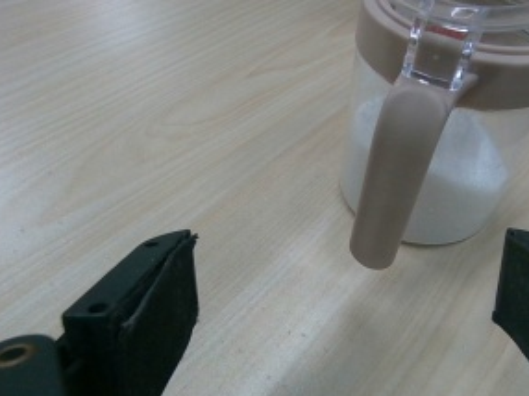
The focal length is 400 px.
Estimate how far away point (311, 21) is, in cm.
33.5
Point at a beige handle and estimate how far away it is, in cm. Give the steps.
Location: (418, 106)
Endpoints: (370, 148), (424, 173)
Apparent size = √((424 - 370)² + (173 - 148)²) = 60 px
Physical size ≈ 1.7 cm
Depth = focal length · physical size / apparent size = 400 · 1.7 / 60 = 11.3 cm
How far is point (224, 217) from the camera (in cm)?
19.2
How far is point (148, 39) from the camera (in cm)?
29.8
